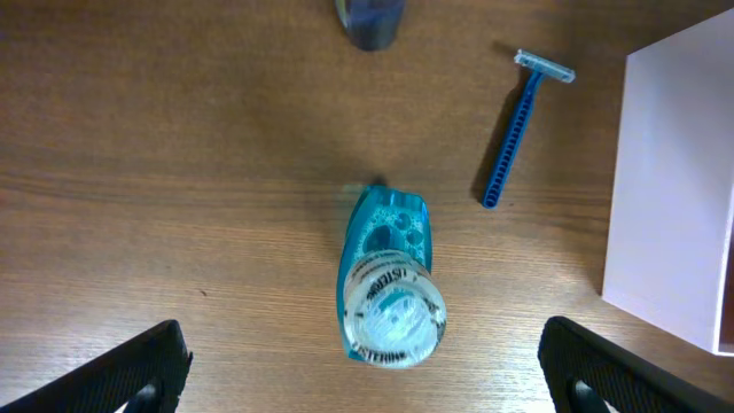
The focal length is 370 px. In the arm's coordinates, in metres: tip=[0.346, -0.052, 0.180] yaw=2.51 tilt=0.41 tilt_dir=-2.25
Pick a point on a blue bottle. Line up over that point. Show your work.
Blue bottle: pixel (391, 308)
Going straight down, the gripper lands at: (363, 319)
Offset right in the picture: about 0.008 m
Offset up in the picture: about 0.004 m
Picture right, in the arm's axes = (cos(yaw), sin(yaw)) = (cos(2.51), sin(2.51)) = (-0.807, 0.590)
Picture up, in the arm's axes = (-sin(yaw), cos(yaw)) = (-0.590, -0.807)
Move = offset right * picture right + offset up * picture up = 0.008 * (-0.807, 0.590) + 0.004 * (-0.590, -0.807) = (-0.009, 0.001) m
Goal = tip + move = (0.346, -0.052) + (-0.009, 0.001) = (0.337, -0.051) m
Length of the move = sqrt((-0.009)^2 + 0.001^2) = 0.009 m
Lined up before moving (within 0.02 m)? 0.009 < 0.02, so yes
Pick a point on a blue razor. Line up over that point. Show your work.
Blue razor: pixel (544, 68)
Going straight down, the gripper lands at: (363, 319)
Offset right in the picture: about 0.129 m
Offset up in the picture: about 0.127 m
Picture right, in the arm's axes = (cos(yaw), sin(yaw)) = (cos(2.51), sin(2.51)) = (-0.807, 0.590)
Picture up, in the arm's axes = (-sin(yaw), cos(yaw)) = (-0.590, -0.807)
Move = offset right * picture right + offset up * picture up = 0.129 * (-0.807, 0.590) + 0.127 * (-0.590, -0.807) = (-0.179, -0.026) m
Goal = tip + move = (0.346, -0.052) + (-0.179, -0.026) = (0.167, -0.078) m
Length of the move = sqrt((-0.179)^2 + (-0.026)^2) = 0.181 m
Lined up before moving (within 0.02 m)? 0.181 >= 0.02, so no
